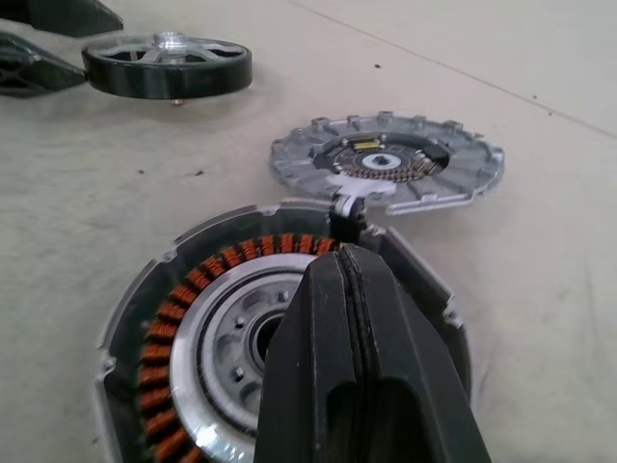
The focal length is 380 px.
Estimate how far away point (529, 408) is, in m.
0.11
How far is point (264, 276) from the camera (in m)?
0.11
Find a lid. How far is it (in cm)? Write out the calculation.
Pixel: (406, 164)
Opposite edges: (272, 145), (500, 179)
Span in pixels = sqrt((500 - 272)^2 + (179 - 145)^2) = 231 px
Actual span: about 9.2 cm
Distance from the camera = focal length * actual span / span in pixels = 380 * 9.2 / 231 = 15.1 cm
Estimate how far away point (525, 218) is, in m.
0.15
